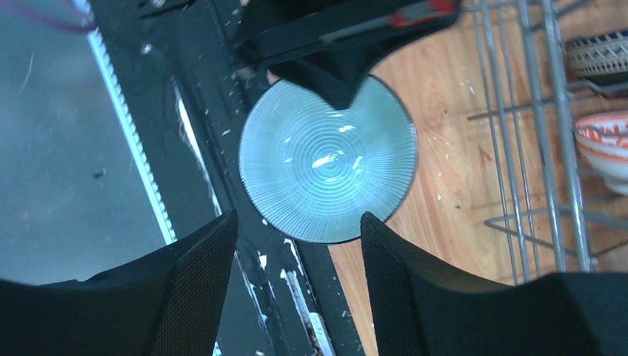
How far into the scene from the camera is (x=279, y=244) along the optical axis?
35.1 centimetres

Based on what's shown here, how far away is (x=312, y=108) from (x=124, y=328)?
0.18 meters

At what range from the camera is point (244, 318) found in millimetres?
350

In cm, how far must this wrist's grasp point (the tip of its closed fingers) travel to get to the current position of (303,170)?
8.6

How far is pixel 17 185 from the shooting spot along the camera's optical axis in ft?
1.07

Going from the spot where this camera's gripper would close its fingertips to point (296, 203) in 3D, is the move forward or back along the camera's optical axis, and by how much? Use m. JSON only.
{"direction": "forward", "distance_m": 0.081}

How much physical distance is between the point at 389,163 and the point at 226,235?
133mm

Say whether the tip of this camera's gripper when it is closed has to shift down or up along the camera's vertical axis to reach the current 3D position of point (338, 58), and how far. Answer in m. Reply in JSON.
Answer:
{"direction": "up", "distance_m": 0.083}

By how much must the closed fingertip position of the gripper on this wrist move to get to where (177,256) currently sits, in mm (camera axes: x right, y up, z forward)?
(-32, -3, -58)

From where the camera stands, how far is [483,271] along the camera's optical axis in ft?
1.21

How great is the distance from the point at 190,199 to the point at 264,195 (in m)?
0.15

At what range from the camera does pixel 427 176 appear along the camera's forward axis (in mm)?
358

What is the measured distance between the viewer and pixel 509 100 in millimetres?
358

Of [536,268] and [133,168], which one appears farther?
[536,268]

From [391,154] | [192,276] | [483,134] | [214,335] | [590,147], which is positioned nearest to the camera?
[192,276]

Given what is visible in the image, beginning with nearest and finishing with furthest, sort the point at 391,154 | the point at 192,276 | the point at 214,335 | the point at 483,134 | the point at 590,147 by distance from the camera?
the point at 192,276 < the point at 214,335 < the point at 391,154 < the point at 590,147 < the point at 483,134

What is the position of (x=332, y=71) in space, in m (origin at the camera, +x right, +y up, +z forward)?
(0.012, 0.060, 0.182)

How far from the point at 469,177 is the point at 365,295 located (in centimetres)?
17.9

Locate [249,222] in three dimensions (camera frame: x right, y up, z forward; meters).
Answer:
(-0.067, -0.051, 0.348)

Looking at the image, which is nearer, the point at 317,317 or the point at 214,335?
the point at 214,335

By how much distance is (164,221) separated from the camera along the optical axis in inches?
13.43

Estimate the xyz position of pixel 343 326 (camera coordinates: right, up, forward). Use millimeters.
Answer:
(37, -172, 363)

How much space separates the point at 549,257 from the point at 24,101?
60.1 centimetres

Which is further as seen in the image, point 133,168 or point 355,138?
point 133,168

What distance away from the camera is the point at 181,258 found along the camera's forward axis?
8.9 cm

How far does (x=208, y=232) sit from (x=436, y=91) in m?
0.32

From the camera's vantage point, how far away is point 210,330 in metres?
0.11
